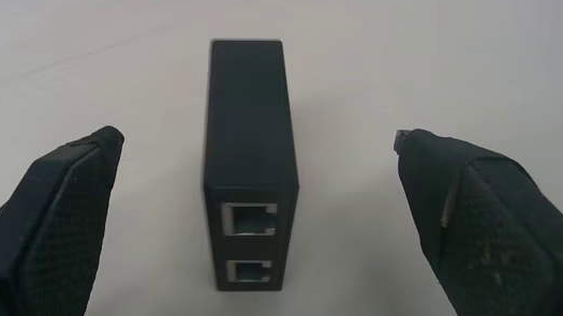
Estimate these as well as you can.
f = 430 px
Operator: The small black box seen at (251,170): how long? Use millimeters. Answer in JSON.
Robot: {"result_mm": 67}
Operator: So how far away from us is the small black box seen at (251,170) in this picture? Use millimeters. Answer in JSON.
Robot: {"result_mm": 87}
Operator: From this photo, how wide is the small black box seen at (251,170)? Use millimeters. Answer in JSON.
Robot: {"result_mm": 19}
